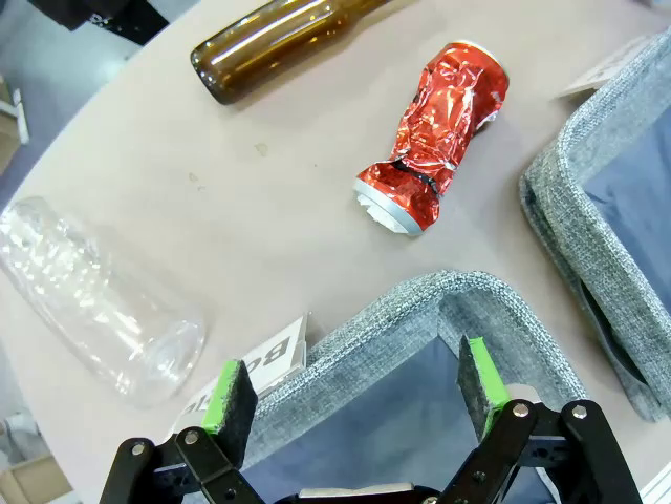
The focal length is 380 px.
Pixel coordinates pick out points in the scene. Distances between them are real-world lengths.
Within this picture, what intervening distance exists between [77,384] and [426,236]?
0.329 metres

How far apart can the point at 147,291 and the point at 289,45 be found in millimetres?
217

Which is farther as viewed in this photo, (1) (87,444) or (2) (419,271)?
(1) (87,444)

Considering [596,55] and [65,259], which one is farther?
[65,259]

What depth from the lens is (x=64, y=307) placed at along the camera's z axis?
0.291 m

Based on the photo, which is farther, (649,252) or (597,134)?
(649,252)

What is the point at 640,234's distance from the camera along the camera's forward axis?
0.696 ft

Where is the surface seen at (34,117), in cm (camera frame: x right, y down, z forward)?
(-163.9, -76.3, 149.6)

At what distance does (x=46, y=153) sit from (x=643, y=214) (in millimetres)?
552

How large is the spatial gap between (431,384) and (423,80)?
0.646ft

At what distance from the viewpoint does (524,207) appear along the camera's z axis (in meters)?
0.233

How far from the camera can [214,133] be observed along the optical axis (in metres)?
0.280

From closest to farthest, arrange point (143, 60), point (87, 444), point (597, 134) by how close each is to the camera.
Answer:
point (597, 134)
point (87, 444)
point (143, 60)

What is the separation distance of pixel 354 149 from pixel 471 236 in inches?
3.94

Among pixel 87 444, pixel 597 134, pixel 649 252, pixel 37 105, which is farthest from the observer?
pixel 37 105

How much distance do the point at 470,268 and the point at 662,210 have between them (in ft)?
0.547

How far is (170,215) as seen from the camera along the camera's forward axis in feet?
0.916

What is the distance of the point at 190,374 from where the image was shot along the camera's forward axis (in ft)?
0.866

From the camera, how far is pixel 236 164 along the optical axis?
0.898 ft

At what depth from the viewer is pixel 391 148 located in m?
0.256

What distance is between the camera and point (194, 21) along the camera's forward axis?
0.299 m

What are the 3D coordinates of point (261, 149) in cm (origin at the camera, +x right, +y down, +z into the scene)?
(-5.5, -8.0, 27.2)

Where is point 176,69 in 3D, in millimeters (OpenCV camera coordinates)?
(-144, -170, 295)
